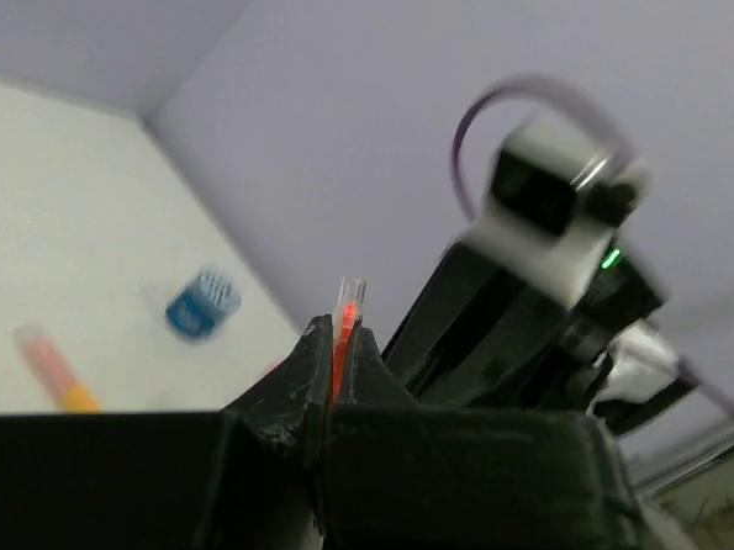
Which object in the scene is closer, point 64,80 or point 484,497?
point 484,497

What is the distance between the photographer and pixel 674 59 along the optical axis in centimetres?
66.7

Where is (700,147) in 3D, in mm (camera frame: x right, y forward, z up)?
(459, 666, 176)

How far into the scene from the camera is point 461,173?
2.525 ft

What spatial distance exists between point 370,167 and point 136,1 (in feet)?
1.39

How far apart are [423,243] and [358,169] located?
167 mm

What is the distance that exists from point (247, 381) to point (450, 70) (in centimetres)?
55.8

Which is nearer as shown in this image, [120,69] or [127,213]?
[127,213]

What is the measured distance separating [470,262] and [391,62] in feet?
2.20

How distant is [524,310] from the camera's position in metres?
0.20

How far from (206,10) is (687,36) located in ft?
2.39

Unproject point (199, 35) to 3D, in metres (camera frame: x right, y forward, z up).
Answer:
(-0.291, 0.835, 0.416)

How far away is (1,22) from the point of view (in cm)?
60.8

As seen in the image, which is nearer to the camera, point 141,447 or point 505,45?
point 141,447

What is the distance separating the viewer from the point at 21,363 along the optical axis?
40.9 cm

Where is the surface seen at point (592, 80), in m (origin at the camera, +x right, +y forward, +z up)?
(0.327, 0.701, 0.281)

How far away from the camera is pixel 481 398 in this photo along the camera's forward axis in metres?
0.18

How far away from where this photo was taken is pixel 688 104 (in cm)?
66.6

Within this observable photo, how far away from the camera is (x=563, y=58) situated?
0.71m

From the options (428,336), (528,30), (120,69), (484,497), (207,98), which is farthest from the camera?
(207,98)

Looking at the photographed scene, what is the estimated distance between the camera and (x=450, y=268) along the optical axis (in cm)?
20.9

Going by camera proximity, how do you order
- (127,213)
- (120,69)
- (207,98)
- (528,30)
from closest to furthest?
(127,213) → (528,30) → (120,69) → (207,98)

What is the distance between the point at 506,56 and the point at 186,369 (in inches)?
24.97
